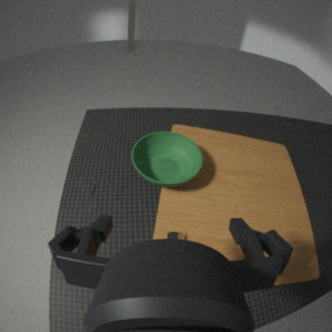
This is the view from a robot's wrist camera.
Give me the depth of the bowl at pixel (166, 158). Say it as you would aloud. Forty-three centimetres.
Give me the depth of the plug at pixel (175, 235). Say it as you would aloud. Thirty-one centimetres.
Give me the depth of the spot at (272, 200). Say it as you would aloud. Thirty-eight centimetres.
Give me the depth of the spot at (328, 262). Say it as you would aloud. Twenty-eight centimetres.
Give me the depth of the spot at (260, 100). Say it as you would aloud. Two hundred twenty-seven centimetres.
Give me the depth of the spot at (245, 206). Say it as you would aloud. Thirty-seven centimetres.
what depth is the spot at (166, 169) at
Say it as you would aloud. Forty-one centimetres.
